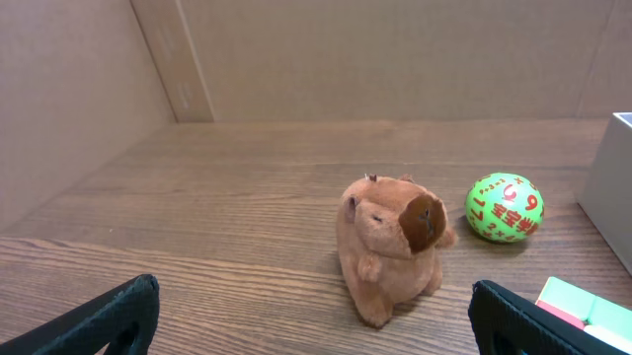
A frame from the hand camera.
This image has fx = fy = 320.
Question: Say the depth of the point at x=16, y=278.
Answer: About 352 mm.

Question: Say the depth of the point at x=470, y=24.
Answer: About 481 mm.

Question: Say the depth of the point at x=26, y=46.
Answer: About 454 mm.

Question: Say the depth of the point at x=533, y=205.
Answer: About 275 mm.

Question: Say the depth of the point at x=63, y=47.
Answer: About 502 mm.

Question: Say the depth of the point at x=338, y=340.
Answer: About 249 mm.

